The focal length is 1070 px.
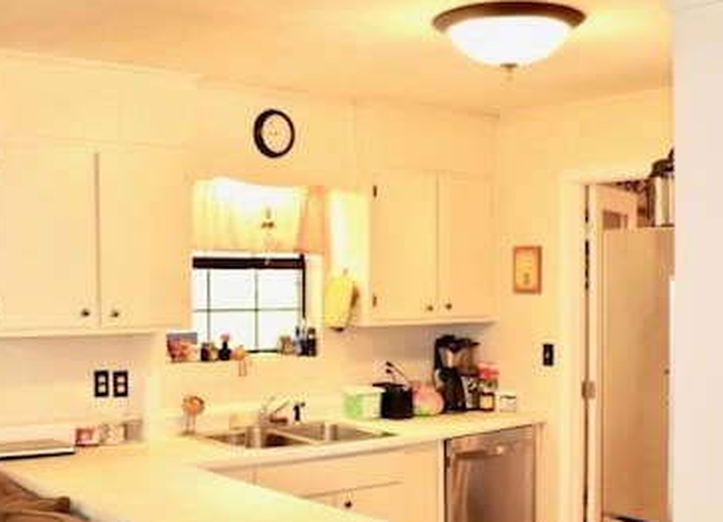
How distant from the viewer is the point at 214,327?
5.06 m

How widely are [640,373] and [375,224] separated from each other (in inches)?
62.6

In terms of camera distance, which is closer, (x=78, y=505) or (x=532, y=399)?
(x=78, y=505)

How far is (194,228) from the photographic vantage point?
482 centimetres

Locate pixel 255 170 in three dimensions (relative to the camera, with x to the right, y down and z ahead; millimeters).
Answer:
(-490, -419, 4986)

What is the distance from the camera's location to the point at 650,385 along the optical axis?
4104 mm

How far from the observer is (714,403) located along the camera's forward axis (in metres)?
2.54

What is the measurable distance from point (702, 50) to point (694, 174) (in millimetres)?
285

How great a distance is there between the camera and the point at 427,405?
547 cm

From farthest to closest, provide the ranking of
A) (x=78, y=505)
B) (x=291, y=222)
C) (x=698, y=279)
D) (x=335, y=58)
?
(x=291, y=222) > (x=335, y=58) > (x=78, y=505) > (x=698, y=279)

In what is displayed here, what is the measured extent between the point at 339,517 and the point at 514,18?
165 cm

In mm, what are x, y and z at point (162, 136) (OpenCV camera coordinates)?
(-823, -514, 4430)

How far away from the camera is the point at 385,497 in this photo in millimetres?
4708

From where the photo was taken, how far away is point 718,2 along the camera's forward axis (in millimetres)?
2557

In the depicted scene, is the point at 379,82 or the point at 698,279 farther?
the point at 379,82

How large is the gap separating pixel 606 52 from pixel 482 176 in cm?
152

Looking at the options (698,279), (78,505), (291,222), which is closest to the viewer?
(698,279)

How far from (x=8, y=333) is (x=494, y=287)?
107 inches

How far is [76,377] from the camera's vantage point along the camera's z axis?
14.7ft

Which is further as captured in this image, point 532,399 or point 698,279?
point 532,399

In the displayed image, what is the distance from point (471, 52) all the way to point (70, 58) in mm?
1572

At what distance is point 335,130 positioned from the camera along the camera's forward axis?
5270 millimetres

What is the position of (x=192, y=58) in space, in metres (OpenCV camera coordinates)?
(-0.66, -0.79, 4.21)
